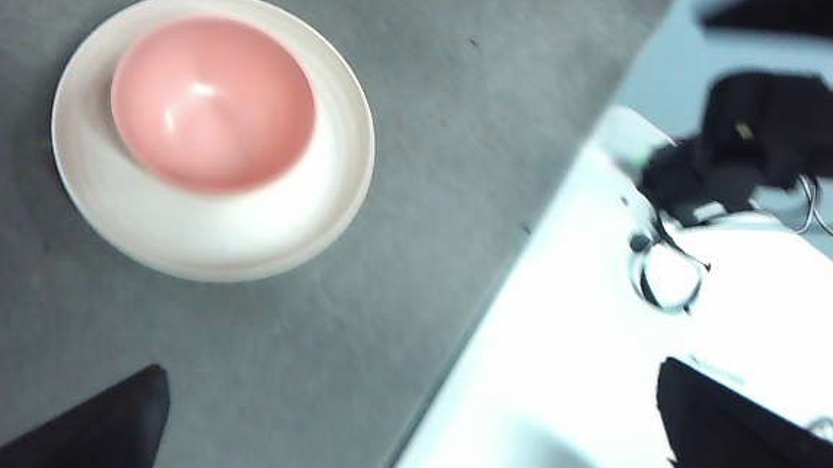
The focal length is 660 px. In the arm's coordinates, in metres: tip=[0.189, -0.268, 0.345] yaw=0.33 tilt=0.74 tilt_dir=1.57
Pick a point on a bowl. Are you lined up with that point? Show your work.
Bowl: at (211, 99)
Where the gripper would land if it went straight down: (273, 433)
Gap right in the picture ~ -0.057 m
Gap up in the picture ~ 0.219 m
Picture right, in the arm's axes = (cos(yaw), sin(yaw)) = (cos(0.33), sin(0.33)) = (0.946, 0.324)
Picture up, in the arm's axes = (-sin(yaw), cos(yaw)) = (-0.324, 0.946)
Move = gap right * picture right + gap up * picture up = -0.057 * (0.946, 0.324) + 0.219 * (-0.324, 0.946) = (-0.125, 0.189) m
Target = tip + move = (0.189, -0.268) + (-0.125, 0.189) = (0.064, -0.079) m
Distance to move = sqrt((-0.125)**2 + 0.189**2) = 0.227 m
Lined up (within 0.02 m)? 0.227 >= 0.02, so no
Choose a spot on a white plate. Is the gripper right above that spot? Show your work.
White plate: at (257, 234)
Where the gripper would land if it went straight down: (273, 433)
Gap right in the picture ~ -0.020 m
Gap up in the picture ~ 0.129 m
Picture right, in the arm's axes = (cos(yaw), sin(yaw)) = (cos(0.33), sin(0.33)) = (0.946, 0.324)
Picture up, in the arm's axes = (-sin(yaw), cos(yaw)) = (-0.324, 0.946)
Move = gap right * picture right + gap up * picture up = -0.020 * (0.946, 0.324) + 0.129 * (-0.324, 0.946) = (-0.061, 0.116) m
Target = tip + move = (0.189, -0.268) + (-0.061, 0.116) = (0.128, -0.152) m
Distance to move = sqrt((-0.061)**2 + 0.116**2) = 0.131 m
Lined up (within 0.02 m)? 0.131 >= 0.02, so no
